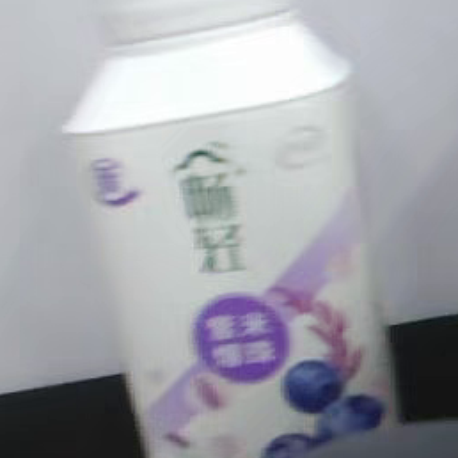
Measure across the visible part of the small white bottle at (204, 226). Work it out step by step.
Actual span ≈ 5.0 cm
Edges: (103, 248), (355, 195)
Span in pixels = √((355 - 103)² + (248 - 195)²) = 258 px
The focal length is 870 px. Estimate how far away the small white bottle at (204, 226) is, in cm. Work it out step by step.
Distance from the camera = focal length · actual span / span in pixels = 870 · 5.0 / 258 = 16.9 cm
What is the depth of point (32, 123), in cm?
24.9
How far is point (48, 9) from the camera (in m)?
0.238
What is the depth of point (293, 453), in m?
0.177
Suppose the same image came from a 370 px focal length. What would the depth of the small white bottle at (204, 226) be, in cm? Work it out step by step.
Distance from the camera = focal length · actual span / span in pixels = 370 · 5.0 / 258 = 7.2 cm
